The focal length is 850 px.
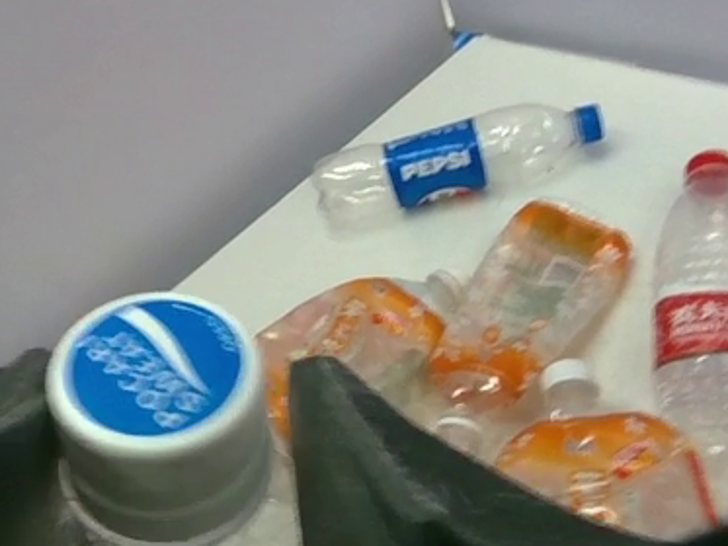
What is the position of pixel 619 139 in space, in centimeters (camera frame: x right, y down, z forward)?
(20.2, -10.9, 73.9)

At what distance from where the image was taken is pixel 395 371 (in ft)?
1.887

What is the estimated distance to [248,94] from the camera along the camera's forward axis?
0.809 m

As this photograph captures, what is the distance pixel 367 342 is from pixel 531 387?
112mm

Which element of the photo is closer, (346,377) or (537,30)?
(346,377)

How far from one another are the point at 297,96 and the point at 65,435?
2.523ft

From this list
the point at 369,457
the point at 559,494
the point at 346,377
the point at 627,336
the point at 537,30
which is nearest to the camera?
the point at 369,457

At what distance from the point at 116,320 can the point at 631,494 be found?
0.382 meters

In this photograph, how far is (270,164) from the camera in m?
0.858

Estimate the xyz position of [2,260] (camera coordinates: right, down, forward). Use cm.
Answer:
(-31.2, -1.1, 69.3)

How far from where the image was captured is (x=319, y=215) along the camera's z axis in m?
0.790

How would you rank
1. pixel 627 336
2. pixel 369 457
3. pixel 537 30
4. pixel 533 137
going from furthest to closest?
pixel 537 30 > pixel 533 137 > pixel 627 336 > pixel 369 457

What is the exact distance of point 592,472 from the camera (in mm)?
464

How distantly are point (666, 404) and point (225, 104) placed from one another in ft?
1.527

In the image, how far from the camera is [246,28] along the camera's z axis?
780 millimetres

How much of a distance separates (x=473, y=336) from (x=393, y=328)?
2.08 inches

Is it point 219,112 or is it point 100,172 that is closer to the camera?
point 100,172

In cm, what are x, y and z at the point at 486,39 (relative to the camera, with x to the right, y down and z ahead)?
(12.2, -24.1, 91.2)

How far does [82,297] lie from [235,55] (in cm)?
26.7

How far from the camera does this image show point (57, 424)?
0.360 feet

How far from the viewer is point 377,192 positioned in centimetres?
74.0

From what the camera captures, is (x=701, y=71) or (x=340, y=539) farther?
(x=701, y=71)

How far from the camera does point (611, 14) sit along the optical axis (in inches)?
31.42
